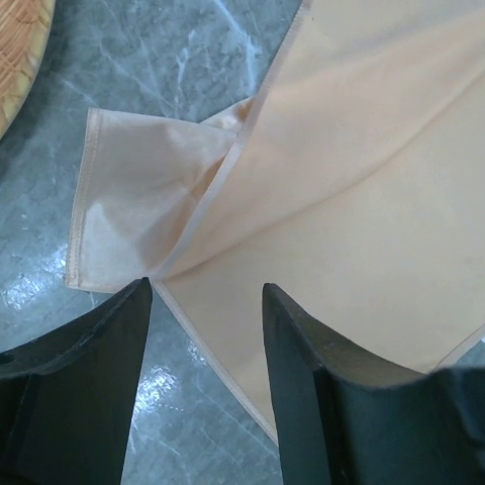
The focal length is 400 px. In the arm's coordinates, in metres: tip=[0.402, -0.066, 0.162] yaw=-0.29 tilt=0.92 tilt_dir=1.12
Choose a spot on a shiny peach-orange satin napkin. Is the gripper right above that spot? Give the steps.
Shiny peach-orange satin napkin: at (374, 186)
Going straight down, the gripper lands at: (173, 273)
Gap right in the image ~ 0.166 m
Gap up in the image ~ 0.073 m
Image right, in the arm's axes = (cos(yaw), sin(yaw)) = (cos(-0.29), sin(-0.29)) = (0.958, -0.286)
Image up, in the arm's axes = (-sin(yaw), cos(yaw)) = (0.286, 0.958)
Move = gap right * image right + gap up * image up = 0.166 * (0.958, -0.286) + 0.073 * (0.286, 0.958) = (0.180, 0.022) m
Target = tip + move = (0.402, -0.066) + (0.180, 0.022) = (0.582, -0.044) m
Length of the move = sqrt(0.180**2 + 0.022**2) = 0.181 m
Lined up (within 0.02 m)? 0.181 >= 0.02, so no
